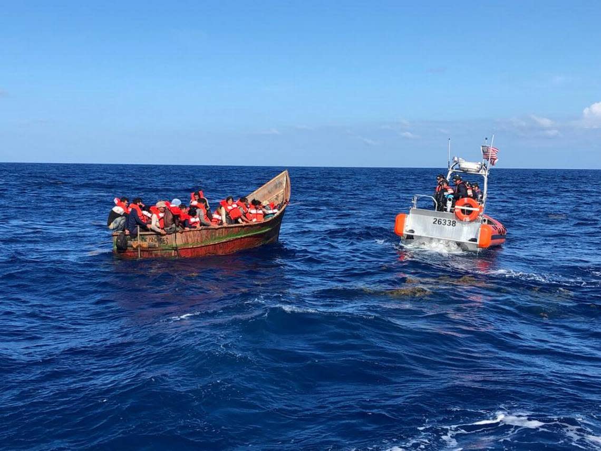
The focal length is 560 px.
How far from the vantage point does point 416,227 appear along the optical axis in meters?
21.0

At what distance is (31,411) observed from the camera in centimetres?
841

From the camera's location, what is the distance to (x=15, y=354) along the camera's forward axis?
10.7 metres

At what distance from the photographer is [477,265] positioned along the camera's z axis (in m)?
19.3

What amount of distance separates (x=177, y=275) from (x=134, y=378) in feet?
26.9

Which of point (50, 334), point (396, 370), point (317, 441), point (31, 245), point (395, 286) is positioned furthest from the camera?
point (31, 245)

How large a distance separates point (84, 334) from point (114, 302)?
8.50 ft

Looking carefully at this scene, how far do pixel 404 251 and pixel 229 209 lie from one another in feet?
23.0

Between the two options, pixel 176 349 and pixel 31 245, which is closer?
pixel 176 349

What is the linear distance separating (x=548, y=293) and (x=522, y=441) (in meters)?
8.99

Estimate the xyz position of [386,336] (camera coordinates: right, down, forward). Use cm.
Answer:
(180, 232, 1170)

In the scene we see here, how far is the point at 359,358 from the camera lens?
10.5 metres

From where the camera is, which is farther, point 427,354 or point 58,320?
point 58,320

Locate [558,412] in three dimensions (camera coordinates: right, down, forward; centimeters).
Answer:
(387, 281, 839)

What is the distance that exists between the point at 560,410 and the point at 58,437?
24.1 ft

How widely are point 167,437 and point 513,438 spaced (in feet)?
15.5

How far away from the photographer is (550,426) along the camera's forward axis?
7949 mm

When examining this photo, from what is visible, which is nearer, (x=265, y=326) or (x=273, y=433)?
(x=273, y=433)

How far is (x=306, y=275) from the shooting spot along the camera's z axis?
18.3 m

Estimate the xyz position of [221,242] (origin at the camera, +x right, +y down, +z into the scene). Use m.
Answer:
(-2.92, 0.62, 20.55)

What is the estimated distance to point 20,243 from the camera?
910 inches

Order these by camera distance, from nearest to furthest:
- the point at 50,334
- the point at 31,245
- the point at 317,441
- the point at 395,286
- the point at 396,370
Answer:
the point at 317,441
the point at 396,370
the point at 50,334
the point at 395,286
the point at 31,245

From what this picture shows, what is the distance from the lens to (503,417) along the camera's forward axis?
8.18m
